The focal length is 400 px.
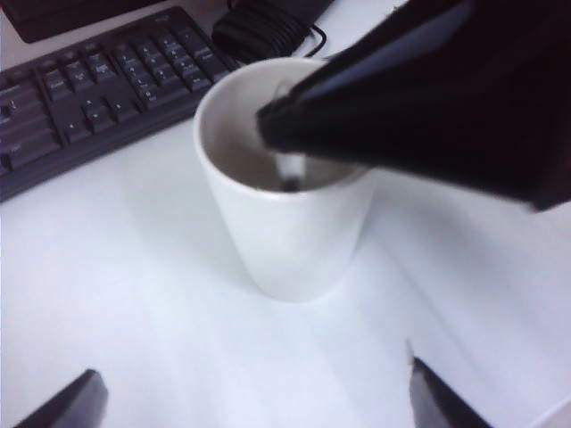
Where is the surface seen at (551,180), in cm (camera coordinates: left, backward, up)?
(-6.9, -10.9, 0.9)

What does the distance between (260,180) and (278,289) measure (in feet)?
0.212

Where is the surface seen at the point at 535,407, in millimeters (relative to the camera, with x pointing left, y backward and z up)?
(-131, -218, -104)

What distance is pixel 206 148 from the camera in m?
0.174

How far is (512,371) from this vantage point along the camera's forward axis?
229 millimetres

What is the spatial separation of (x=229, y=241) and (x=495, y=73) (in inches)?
8.42

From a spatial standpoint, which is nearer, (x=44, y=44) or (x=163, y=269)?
(x=163, y=269)

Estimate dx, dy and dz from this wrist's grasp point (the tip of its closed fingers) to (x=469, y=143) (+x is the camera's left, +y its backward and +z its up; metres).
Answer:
(-0.060, -0.021, 0.058)

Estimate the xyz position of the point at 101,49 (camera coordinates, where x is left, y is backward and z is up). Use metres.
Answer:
(0.169, -0.359, 0.146)

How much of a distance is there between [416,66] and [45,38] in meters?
0.283

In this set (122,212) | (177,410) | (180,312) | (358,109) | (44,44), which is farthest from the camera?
(44,44)

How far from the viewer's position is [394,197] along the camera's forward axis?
0.972ft

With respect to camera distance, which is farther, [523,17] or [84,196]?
[84,196]

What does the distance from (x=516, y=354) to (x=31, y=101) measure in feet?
1.271

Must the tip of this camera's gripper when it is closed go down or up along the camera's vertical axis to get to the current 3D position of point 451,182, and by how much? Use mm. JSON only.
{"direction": "up", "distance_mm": 48}

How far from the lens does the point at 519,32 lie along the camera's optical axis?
0.299 feet

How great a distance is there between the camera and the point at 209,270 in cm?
26.9

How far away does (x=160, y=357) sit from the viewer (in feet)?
0.786

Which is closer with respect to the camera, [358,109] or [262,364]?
[358,109]

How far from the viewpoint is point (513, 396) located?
0.728 ft

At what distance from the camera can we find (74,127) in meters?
0.305

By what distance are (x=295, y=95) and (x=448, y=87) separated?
4.2 cm

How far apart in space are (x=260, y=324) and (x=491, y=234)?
0.166 metres

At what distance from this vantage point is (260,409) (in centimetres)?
22.2

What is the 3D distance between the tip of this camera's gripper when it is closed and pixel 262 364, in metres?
0.149

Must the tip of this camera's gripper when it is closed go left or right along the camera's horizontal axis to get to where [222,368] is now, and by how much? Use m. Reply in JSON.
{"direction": "left", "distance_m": 0.031}

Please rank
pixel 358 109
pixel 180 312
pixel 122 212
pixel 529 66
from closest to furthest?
1. pixel 529 66
2. pixel 358 109
3. pixel 180 312
4. pixel 122 212
